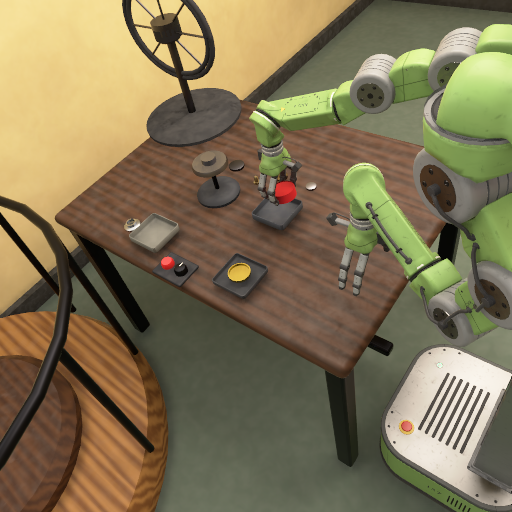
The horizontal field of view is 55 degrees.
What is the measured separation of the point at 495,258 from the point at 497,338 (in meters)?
1.519

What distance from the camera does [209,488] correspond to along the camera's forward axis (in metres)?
1.781

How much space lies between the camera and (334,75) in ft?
11.391

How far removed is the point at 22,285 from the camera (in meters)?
2.430

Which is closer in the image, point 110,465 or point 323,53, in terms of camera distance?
point 110,465

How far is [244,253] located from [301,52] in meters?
2.598

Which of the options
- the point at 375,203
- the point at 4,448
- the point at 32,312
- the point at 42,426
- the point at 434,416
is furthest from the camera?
the point at 32,312

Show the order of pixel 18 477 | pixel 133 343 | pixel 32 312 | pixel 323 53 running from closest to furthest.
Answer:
pixel 18 477 → pixel 133 343 → pixel 32 312 → pixel 323 53

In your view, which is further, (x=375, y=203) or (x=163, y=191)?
(x=163, y=191)

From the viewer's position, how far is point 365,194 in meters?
0.930

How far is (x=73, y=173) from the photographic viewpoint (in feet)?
7.980

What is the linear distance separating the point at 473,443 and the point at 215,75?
242.7 cm

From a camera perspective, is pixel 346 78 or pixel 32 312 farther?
pixel 346 78

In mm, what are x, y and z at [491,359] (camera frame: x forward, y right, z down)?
(1911, 922, 405)

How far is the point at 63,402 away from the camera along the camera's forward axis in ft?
6.163

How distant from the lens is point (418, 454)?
1495mm

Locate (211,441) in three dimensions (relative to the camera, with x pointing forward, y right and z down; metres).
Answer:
(1.894, -0.173, 0.720)

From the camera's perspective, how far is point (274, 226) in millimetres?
1483

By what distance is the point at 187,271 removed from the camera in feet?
4.722

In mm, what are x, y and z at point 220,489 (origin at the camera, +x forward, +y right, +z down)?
(1772, -129, 848)

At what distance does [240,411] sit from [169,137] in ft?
3.674

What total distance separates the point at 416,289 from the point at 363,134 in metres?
0.983

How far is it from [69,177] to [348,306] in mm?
1716
